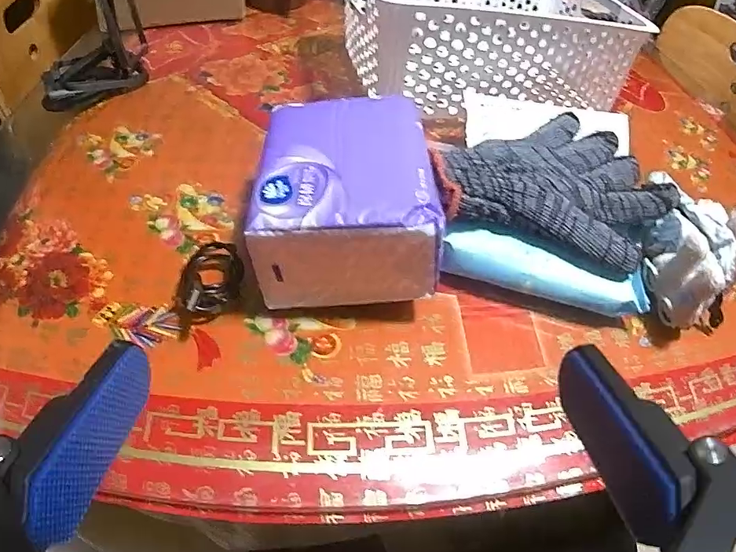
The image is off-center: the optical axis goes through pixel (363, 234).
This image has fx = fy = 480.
quick one: x, y, z of the grey knitted glove from the camera in cm? axes x right, y down, z forward. (13.0, -1.3, 30.6)
Along the camera axes (x right, y down, z forward), how far is the purple tissue pack from the camera in each direction? Give signed values in cm. (-0.3, 0.7, 23.1)
